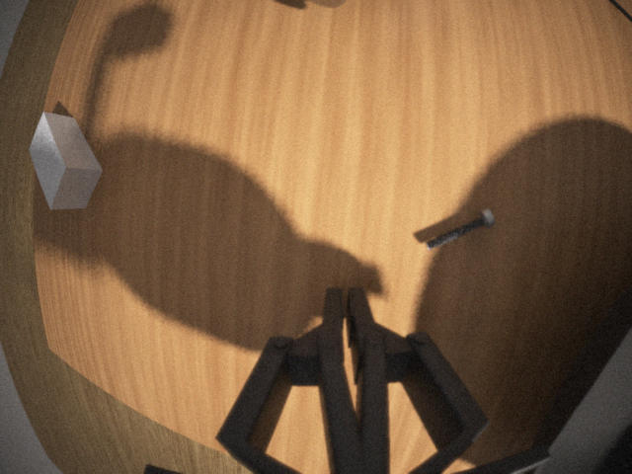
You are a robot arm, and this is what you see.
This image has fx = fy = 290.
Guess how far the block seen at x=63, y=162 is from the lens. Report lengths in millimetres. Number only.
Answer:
122
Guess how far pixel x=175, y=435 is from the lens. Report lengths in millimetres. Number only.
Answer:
1271
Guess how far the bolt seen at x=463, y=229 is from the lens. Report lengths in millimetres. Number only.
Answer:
104
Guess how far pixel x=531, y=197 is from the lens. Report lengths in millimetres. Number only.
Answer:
100
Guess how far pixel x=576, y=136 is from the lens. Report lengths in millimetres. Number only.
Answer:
90
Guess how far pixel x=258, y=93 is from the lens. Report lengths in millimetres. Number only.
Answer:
122
